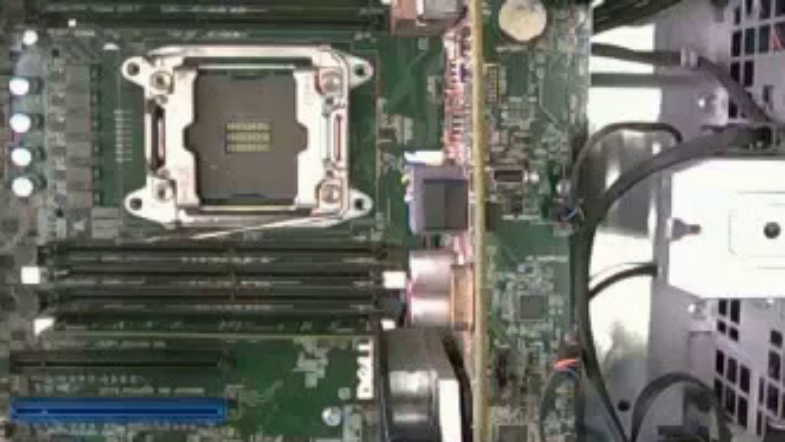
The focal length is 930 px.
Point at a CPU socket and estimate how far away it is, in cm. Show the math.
Location: (249, 124)
Edges: (145, 135), (348, 135)
Size in the image = 348 - 145 = 203 px
Physical size ~ 8.8 cm
Depth = focal length * physical size / size in the image = 930 * 8.8 / 203 = 40.3 cm
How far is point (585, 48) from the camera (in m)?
0.390
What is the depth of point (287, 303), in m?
0.411
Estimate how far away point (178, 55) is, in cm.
39.9
